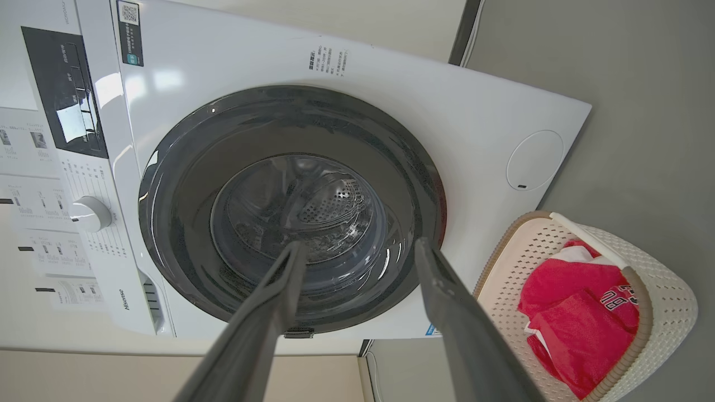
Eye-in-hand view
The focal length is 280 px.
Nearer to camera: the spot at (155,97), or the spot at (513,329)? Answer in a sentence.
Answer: That would be the spot at (155,97).
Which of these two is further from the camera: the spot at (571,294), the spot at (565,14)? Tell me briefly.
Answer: the spot at (565,14)
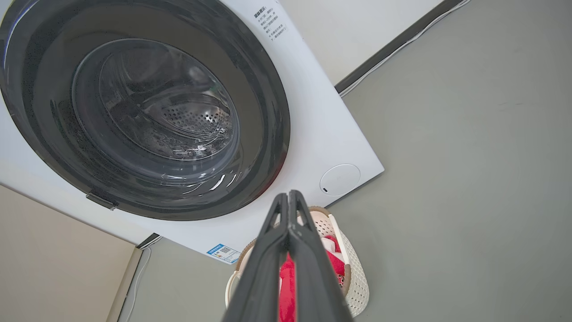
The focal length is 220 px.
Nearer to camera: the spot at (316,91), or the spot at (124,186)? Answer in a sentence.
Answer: That would be the spot at (316,91).
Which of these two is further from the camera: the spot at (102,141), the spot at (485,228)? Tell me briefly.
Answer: the spot at (102,141)
